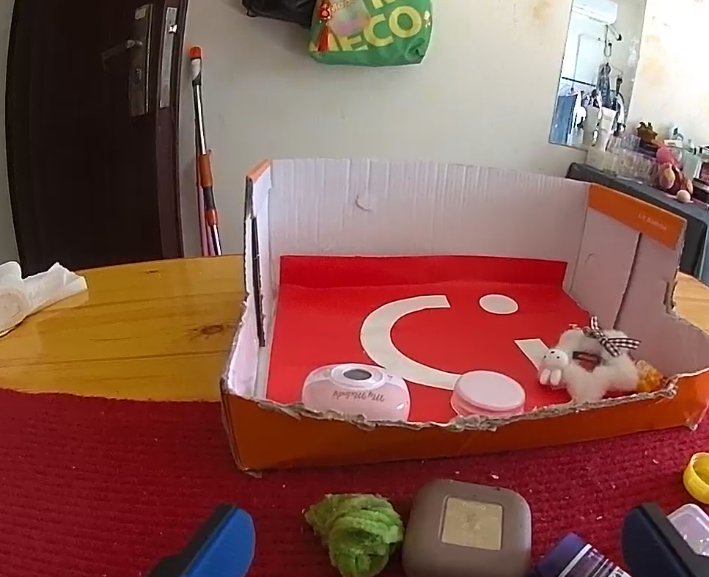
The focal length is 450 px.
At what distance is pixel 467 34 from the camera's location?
1195 mm

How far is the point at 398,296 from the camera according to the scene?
1.187 feet

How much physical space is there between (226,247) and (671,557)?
4.777ft

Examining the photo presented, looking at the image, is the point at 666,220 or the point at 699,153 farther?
the point at 699,153

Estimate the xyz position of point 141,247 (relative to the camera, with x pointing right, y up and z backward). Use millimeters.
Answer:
(-526, 120, -1022)

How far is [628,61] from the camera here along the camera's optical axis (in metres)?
1.22

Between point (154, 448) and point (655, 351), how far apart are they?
0.32 meters

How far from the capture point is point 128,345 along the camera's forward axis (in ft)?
1.00

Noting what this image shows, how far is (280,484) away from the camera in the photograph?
186mm

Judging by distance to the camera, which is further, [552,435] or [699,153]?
[699,153]

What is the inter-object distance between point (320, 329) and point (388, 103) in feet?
3.76

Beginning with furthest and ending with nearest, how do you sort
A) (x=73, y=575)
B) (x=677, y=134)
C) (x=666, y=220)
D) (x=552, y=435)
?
(x=677, y=134)
(x=666, y=220)
(x=552, y=435)
(x=73, y=575)

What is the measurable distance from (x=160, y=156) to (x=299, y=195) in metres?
0.73

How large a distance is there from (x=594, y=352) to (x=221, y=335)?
0.25 meters

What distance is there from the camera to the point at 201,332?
0.32 m

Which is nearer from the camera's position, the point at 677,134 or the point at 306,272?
the point at 306,272

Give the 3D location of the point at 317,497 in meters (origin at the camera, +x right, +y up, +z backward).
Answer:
(-0.018, -0.088, -0.178)

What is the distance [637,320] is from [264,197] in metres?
0.28

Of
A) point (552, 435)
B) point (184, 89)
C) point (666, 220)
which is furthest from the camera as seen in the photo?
point (184, 89)

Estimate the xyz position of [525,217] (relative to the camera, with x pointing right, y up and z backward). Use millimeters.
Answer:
(144, 65, -367)

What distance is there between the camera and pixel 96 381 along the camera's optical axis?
264mm

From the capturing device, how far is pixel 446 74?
4.100 ft

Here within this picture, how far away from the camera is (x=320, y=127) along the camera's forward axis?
1.30 meters
